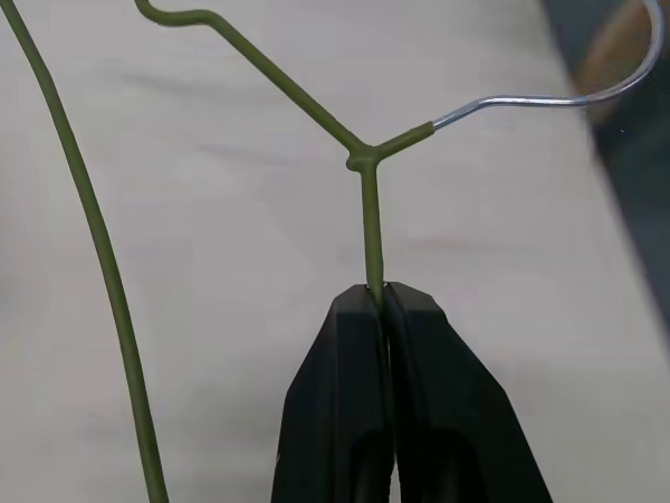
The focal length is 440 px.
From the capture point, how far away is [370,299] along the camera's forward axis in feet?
0.29

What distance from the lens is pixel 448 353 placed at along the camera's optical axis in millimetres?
70

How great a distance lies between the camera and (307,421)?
0.06 m

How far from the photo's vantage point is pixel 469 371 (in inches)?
2.66

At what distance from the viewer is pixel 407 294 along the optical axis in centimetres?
8.5

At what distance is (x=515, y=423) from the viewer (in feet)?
0.20

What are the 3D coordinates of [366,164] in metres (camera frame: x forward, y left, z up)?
(0.102, -0.007, 0.020)

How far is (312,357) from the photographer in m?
0.07

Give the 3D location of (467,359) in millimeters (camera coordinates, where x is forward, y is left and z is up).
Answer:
(69, -21, -17)

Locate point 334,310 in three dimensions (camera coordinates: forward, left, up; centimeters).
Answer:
(8.1, 0.0, -1.1)

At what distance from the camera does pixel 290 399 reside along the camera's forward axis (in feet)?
0.22

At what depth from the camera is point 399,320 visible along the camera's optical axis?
3.01 inches
